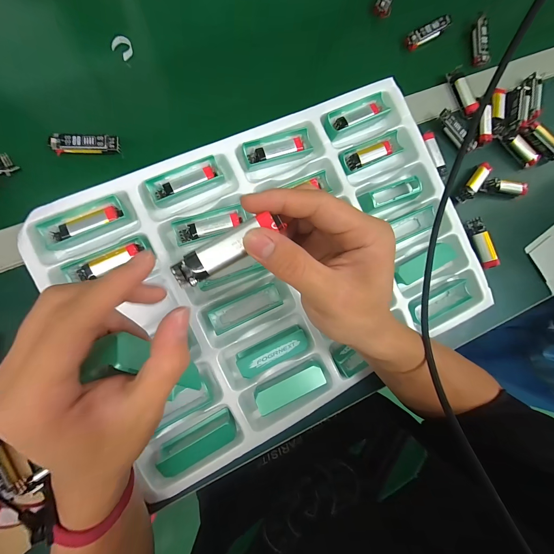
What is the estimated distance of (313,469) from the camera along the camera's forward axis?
0.258m

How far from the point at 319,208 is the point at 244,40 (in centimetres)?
108.8

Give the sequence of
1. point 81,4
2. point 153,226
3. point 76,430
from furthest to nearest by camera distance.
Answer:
1. point 81,4
2. point 153,226
3. point 76,430

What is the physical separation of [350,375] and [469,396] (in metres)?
0.111

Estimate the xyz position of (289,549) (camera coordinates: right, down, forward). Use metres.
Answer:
(0.010, 0.213, 0.201)

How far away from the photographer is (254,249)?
138 mm

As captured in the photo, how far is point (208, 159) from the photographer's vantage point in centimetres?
28.3

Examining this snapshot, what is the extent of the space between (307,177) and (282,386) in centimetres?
24.0

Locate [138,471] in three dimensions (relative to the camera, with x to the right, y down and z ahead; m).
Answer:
(-0.138, 0.195, 0.258)

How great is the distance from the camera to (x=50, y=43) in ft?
2.213

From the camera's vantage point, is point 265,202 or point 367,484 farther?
point 367,484

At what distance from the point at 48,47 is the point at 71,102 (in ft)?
0.433

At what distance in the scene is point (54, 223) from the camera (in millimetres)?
260

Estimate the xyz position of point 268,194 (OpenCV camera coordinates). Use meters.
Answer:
(-0.005, -0.045, 0.143)

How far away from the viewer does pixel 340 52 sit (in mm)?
774

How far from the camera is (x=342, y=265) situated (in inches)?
5.95

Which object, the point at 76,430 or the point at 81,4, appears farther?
the point at 81,4

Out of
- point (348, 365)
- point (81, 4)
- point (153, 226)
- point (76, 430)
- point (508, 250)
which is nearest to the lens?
point (76, 430)

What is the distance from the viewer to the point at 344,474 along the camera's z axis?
23.8 cm

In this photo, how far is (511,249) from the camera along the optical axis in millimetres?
385

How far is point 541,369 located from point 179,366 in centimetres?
60.6

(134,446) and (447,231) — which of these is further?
(447,231)

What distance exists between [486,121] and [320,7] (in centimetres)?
70.4
